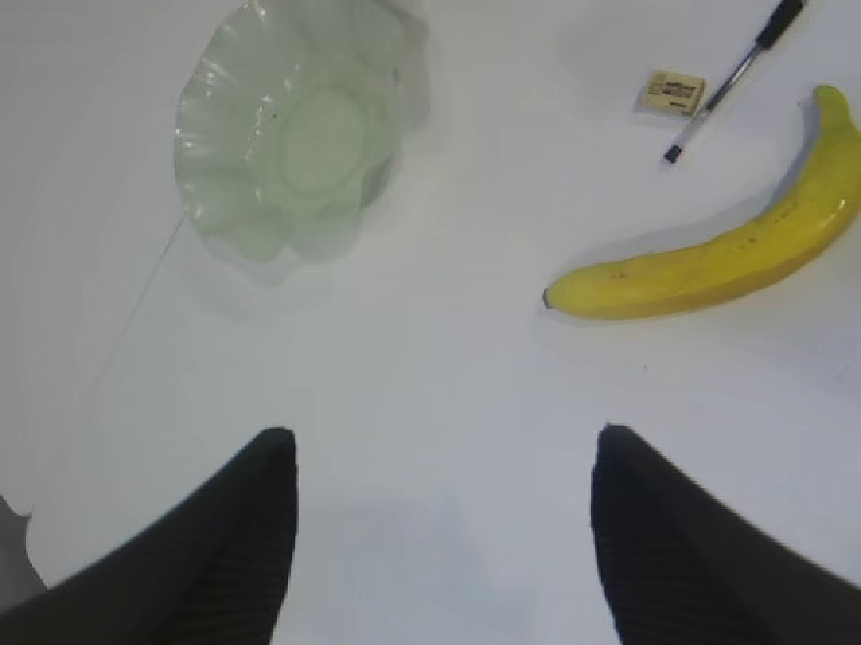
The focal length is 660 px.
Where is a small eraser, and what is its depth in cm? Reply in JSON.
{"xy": [671, 92], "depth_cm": 40.9}
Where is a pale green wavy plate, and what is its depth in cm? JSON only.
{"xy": [221, 100], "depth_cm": 54.5}
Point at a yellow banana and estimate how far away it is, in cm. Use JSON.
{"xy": [713, 250], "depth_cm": 36.0}
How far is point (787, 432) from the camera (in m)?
0.365
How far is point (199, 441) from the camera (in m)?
0.566
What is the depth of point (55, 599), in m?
0.069
